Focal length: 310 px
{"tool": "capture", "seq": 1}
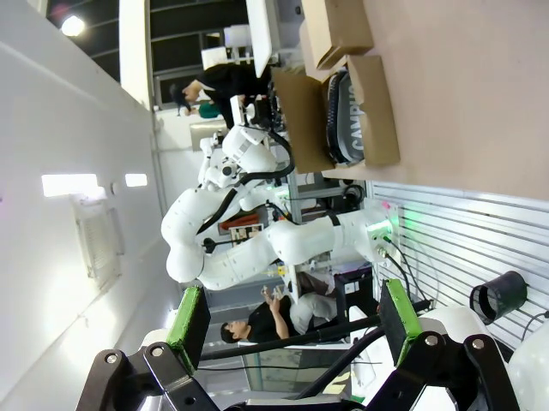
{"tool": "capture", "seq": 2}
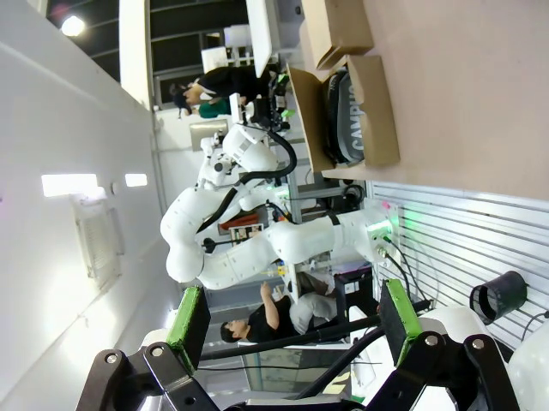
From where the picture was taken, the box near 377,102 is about 64 centimetres away.
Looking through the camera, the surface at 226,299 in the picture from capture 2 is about 574 centimetres away.
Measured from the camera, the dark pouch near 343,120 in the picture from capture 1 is 69 centimetres away.
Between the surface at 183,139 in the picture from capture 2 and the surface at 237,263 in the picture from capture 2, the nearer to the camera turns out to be the surface at 237,263 in the picture from capture 2.
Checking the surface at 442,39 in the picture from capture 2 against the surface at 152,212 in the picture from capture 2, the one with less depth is the surface at 442,39 in the picture from capture 2.
